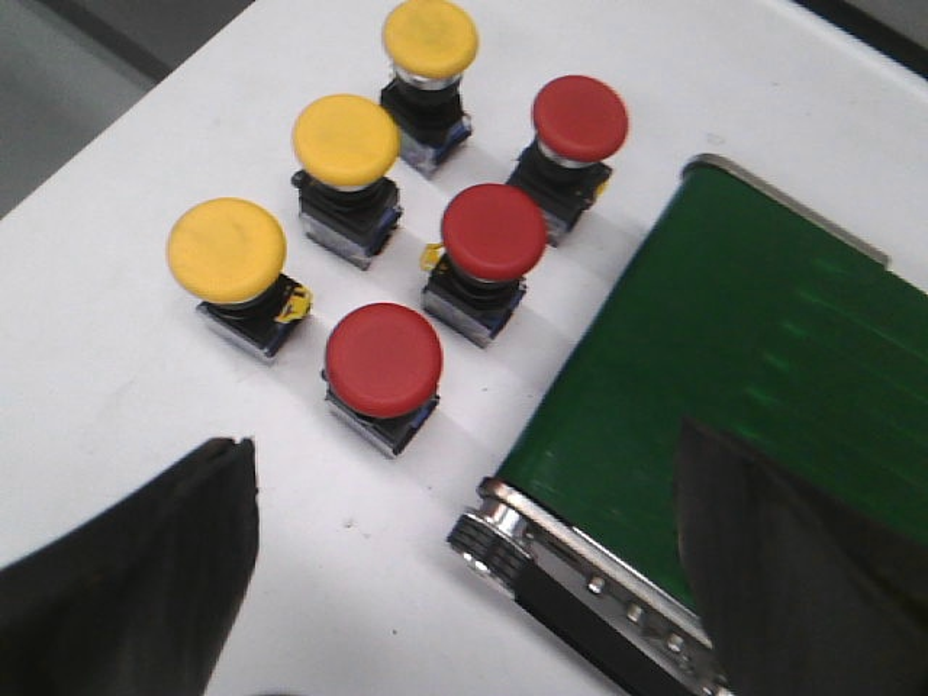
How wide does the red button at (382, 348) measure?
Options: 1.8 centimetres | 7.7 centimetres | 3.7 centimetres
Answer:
3.7 centimetres
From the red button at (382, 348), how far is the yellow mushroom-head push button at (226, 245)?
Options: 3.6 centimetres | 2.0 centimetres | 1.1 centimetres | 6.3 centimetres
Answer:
6.3 centimetres
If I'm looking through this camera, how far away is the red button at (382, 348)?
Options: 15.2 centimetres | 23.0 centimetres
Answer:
23.0 centimetres
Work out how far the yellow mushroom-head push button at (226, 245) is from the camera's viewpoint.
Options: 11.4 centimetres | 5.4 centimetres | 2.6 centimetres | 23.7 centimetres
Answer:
23.7 centimetres
